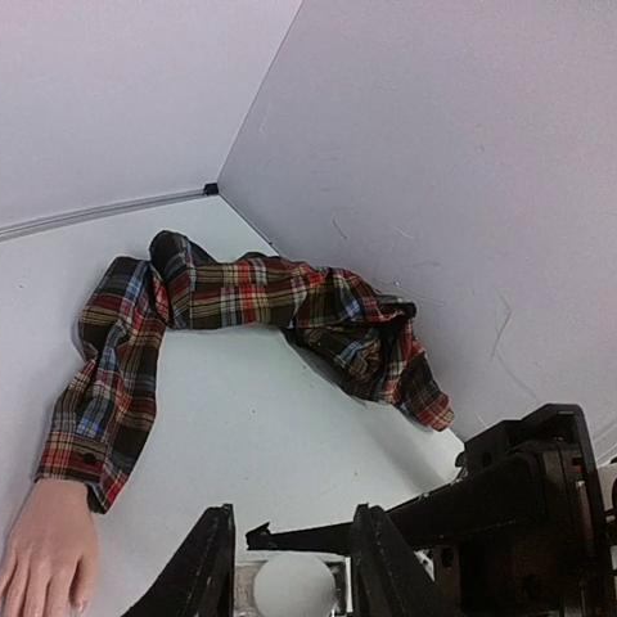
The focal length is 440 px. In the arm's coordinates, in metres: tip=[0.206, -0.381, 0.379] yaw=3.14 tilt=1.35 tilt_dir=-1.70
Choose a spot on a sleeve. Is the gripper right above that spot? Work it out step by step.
Sleeve: pixel (106, 410)
Going straight down, the gripper lands at: (268, 541)
Gap right in the picture ≈ -0.059 m
Gap up in the picture ≈ 0.214 m
Picture right, in the arm's axes = (cos(yaw), sin(yaw)) = (cos(3.14), sin(3.14)) = (-1.000, 0.002)
Picture up, in the arm's axes = (-sin(yaw), cos(yaw)) = (-0.002, -1.000)
Move = gap right · picture right + gap up · picture up = -0.059 · (-1.000, 0.002) + 0.214 · (-0.002, -1.000) = (0.059, -0.214) m
Target = tip + move = (0.206, -0.381) + (0.059, -0.214) = (0.265, -0.595) m
Distance to move = √(0.059² + (-0.214)²) = 0.222 m
Lined up (within 0.02 m)? 0.222 ≥ 0.02, so no
